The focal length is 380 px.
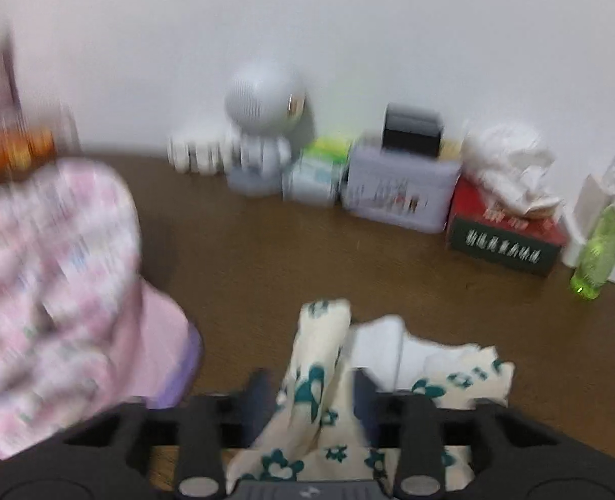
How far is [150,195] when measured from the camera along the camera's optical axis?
38.8 cm

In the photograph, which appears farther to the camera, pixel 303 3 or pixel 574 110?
pixel 303 3

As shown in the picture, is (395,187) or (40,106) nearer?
(395,187)

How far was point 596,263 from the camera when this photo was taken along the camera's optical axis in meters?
0.269

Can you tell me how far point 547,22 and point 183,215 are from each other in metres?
0.400

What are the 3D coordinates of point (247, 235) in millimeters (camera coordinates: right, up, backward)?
(-52, 13, -328)

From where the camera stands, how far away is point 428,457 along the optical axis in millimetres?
64

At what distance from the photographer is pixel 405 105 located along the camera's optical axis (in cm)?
36.4

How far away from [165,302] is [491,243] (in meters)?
0.266

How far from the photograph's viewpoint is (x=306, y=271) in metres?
0.289

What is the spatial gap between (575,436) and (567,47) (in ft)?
1.086

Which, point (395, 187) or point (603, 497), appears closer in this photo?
point (603, 497)

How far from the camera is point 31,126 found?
529 millimetres

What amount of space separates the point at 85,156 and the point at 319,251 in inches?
16.91

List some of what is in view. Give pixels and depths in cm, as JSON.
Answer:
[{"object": "green bottle", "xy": [603, 251], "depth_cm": 26.2}, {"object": "pink patterned garment", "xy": [28, 286], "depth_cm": 18.5}, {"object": "red tissue box", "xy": [504, 236], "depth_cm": 29.8}, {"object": "floral garment", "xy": [317, 357], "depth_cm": 18.6}]

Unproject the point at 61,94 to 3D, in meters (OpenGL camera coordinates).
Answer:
(-0.441, 0.293, -0.538)

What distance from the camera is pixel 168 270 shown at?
0.934 ft

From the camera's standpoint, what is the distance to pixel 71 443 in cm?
5.9
